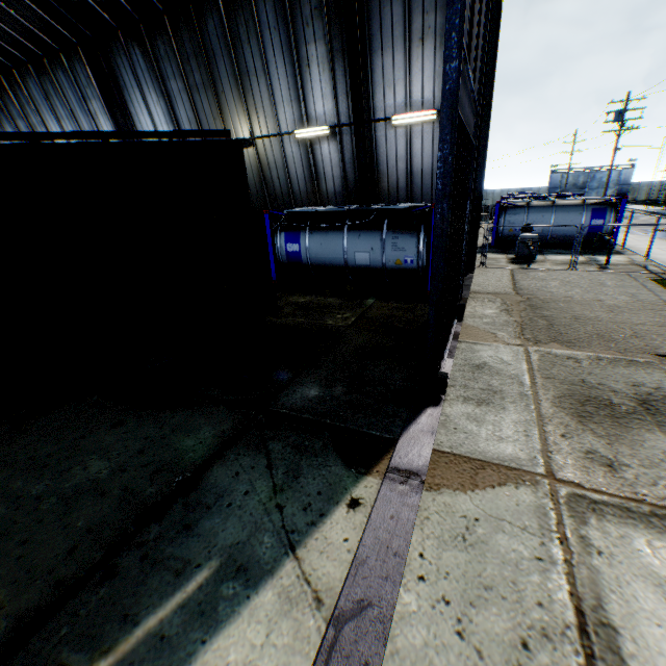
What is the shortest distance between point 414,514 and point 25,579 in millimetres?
4088

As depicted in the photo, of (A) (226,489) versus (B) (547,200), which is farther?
(B) (547,200)

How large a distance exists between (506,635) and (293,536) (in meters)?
2.08

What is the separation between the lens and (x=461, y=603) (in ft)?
9.79

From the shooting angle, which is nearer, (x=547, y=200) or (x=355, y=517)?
(x=355, y=517)

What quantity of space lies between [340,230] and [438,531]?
10.8m

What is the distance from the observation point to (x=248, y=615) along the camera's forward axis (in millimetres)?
2980

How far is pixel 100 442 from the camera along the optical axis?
5.28 metres

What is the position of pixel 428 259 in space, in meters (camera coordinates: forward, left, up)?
(11.52, -3.29, 2.54)

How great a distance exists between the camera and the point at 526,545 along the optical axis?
3.43 metres

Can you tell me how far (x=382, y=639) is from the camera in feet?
8.96

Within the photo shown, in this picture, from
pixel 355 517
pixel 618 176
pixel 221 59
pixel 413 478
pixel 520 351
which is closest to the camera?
pixel 355 517

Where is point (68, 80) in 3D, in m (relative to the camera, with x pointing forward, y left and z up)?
(17.56, 13.97, 13.31)

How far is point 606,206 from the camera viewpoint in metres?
20.1

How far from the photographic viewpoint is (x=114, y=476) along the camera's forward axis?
461 centimetres

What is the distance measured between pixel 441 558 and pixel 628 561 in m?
1.78

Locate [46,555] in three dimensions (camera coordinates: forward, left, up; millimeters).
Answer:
(3602, 3101, -2403)

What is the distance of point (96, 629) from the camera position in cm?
295

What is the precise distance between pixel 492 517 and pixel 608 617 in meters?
1.11

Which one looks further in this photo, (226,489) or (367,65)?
(367,65)

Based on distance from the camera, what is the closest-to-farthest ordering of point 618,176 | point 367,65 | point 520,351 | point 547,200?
1. point 520,351
2. point 367,65
3. point 547,200
4. point 618,176

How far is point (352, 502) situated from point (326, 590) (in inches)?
39.8

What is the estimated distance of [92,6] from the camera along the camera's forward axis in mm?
14164
